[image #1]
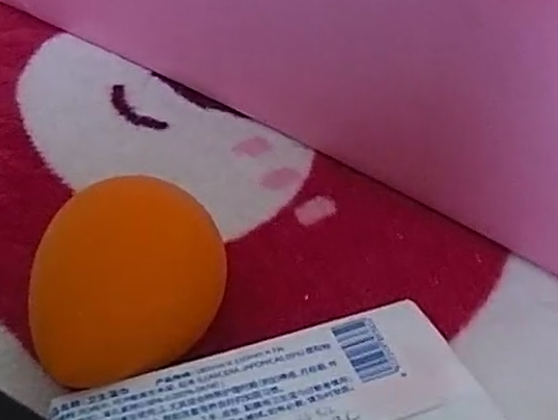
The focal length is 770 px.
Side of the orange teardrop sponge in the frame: left.
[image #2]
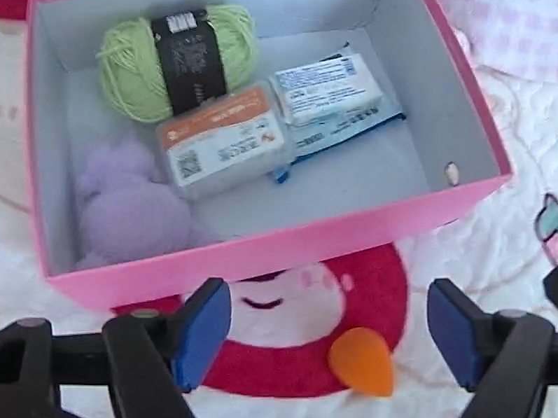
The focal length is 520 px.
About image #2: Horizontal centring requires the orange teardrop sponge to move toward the left.
